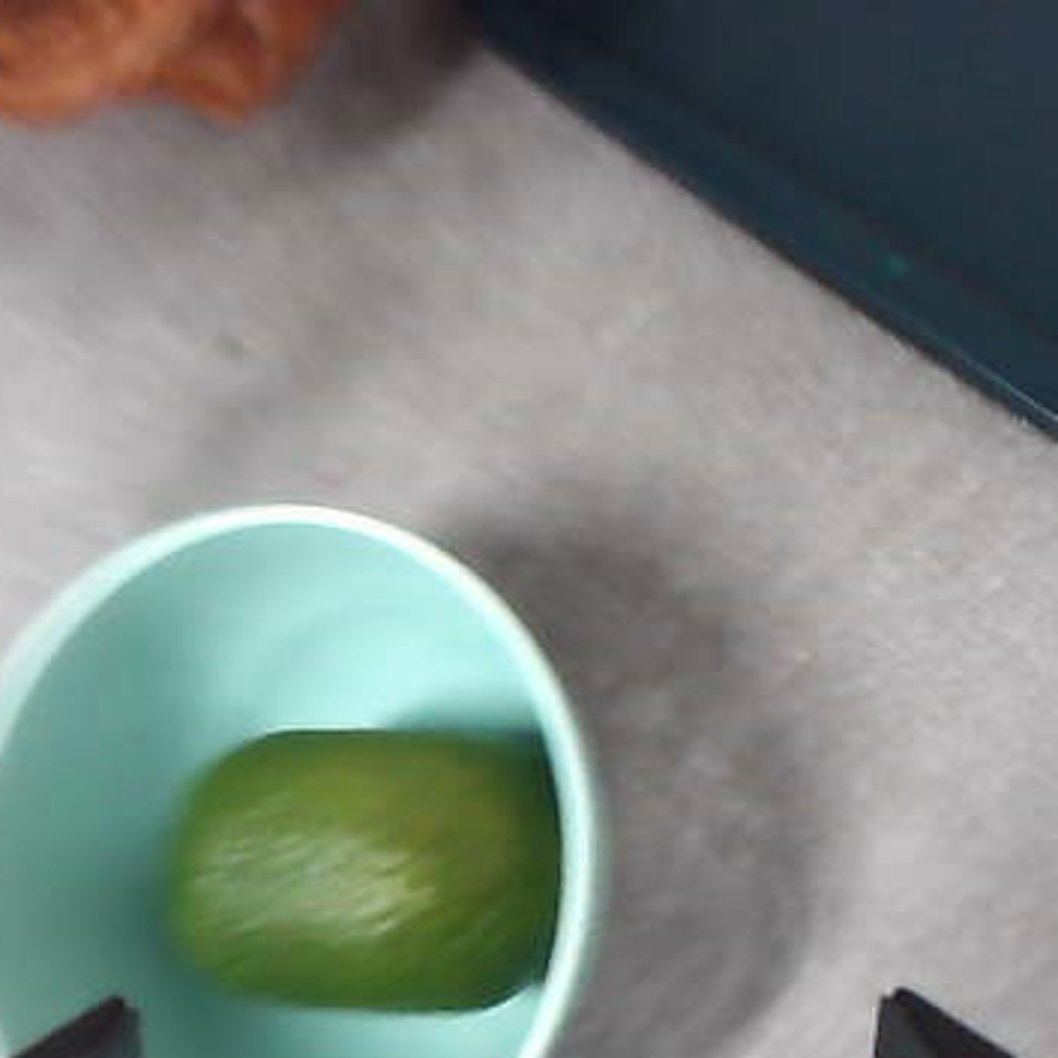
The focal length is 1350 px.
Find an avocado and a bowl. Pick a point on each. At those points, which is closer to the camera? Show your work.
Avocado: pixel (367, 870), depth: about 22.0 cm
Bowl: pixel (127, 723), depth: about 25.6 cm
Compare the depths: 22.0 < 25.6
Answer: avocado
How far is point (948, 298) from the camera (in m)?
0.242
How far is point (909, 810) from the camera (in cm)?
23.6
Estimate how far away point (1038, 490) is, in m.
0.235
